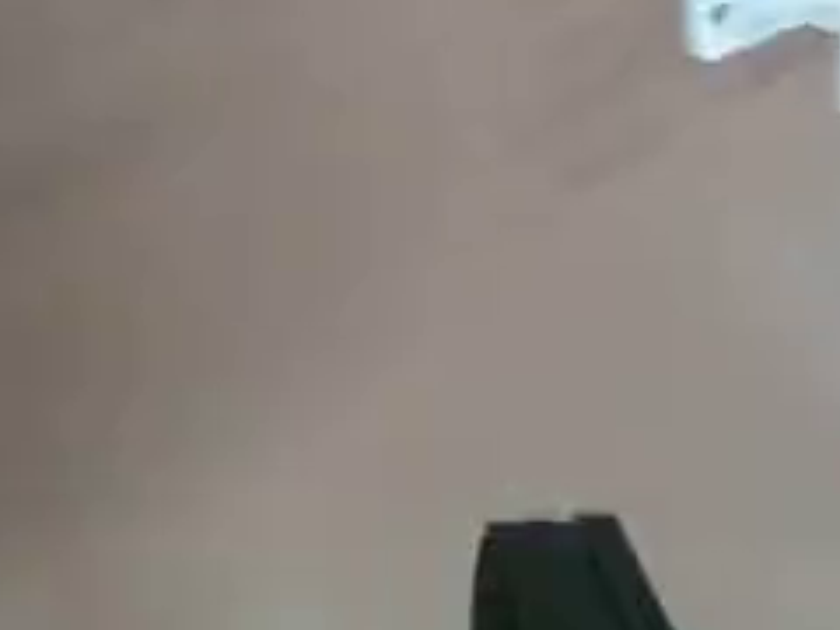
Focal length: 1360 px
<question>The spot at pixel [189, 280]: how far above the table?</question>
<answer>Approx. 0 mm</answer>
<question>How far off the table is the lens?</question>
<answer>Approx. 461 mm</answer>
